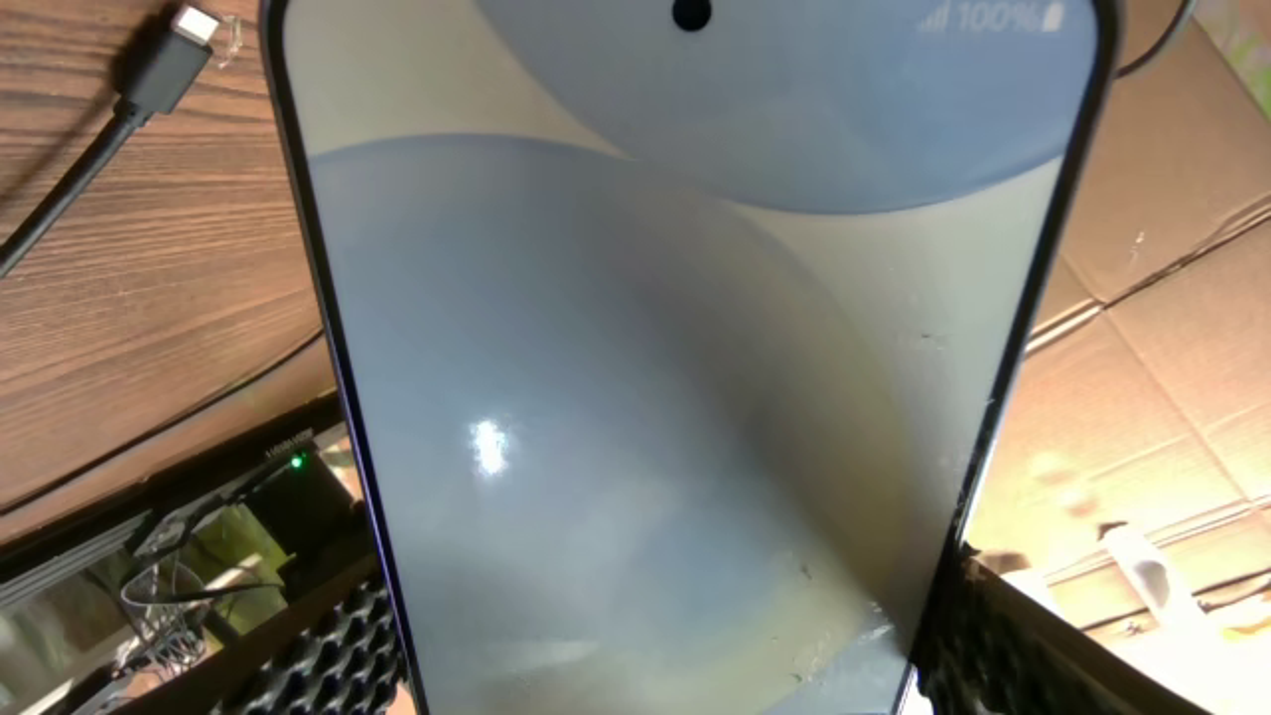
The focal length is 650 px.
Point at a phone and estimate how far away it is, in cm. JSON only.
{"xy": [682, 215], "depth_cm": 6.4}
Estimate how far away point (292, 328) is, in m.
0.359
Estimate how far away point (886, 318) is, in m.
0.068
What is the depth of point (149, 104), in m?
0.151
